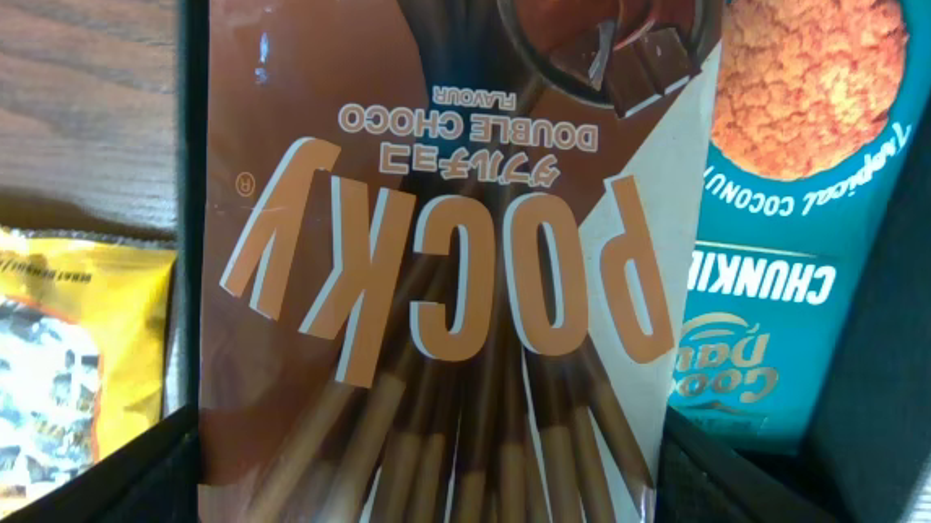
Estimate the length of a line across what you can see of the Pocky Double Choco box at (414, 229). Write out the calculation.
Physical size ≈ 6.7 cm
Endpoints: (207, 226), (692, 234)
Size in the image = √((692 - 207)² + (234 - 226)²) = 485 px
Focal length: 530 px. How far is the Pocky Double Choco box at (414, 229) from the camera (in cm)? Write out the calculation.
Distance from the camera = focal length · physical size / size in the image = 530 · 6.7 / 485 = 7.3 cm
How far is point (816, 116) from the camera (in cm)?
14.7
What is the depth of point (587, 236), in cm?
7.2
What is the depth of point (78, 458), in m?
0.187
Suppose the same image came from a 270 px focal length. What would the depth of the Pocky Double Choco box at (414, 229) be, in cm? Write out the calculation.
Distance from the camera = focal length · physical size / size in the image = 270 · 6.7 / 485 = 3.7 cm
